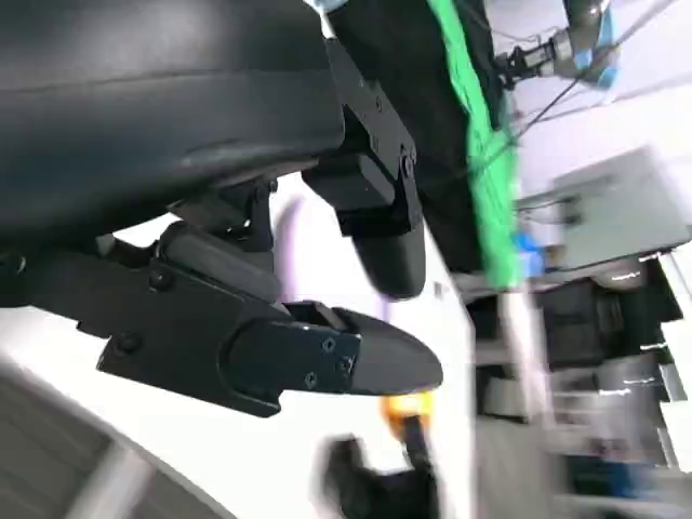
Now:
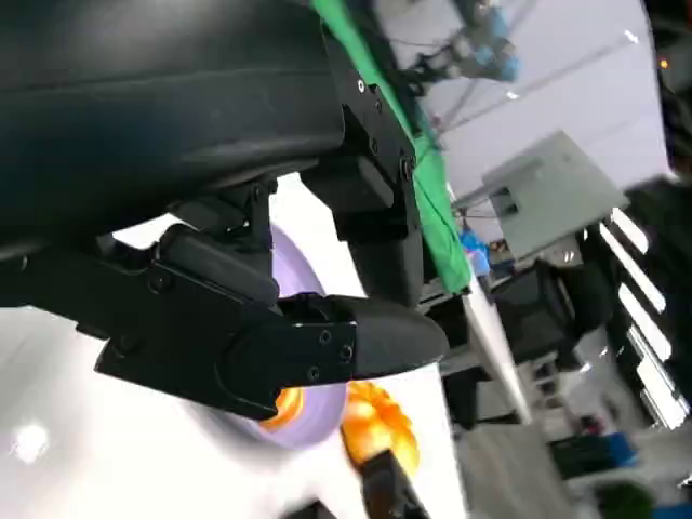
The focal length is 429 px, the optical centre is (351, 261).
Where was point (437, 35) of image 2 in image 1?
[539, 31]
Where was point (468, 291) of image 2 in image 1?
[512, 290]
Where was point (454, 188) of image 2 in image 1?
[523, 188]
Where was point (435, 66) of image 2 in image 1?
[530, 62]
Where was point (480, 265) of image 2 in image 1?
[534, 266]
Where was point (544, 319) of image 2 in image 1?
[583, 334]
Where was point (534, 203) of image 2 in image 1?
[600, 217]
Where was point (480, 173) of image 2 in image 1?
[552, 176]
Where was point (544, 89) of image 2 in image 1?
[641, 100]
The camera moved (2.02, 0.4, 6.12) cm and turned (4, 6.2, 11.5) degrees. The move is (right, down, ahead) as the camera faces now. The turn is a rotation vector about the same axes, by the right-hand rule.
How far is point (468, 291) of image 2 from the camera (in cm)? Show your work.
Match in image 1: (512, 290)
Lens distortion: small
Without the rotation = (512, 290) rotated by (-4, -6.2, -11.5) degrees = (467, 291)
Disparity in x = 467 - 468 = -1 px, too small to triangulate
Estimated depth ≈ 105.2 cm
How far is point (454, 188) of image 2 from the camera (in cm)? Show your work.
Match in image 1: (523, 188)
Lens distortion: small
Without the rotation = (523, 188) rotated by (-4, -6.2, -11.5) degrees = (456, 194)
Disparity in y = 194 - 188 = 6 px, too small to triangulate
Estimated depth ≈ 216.1 cm
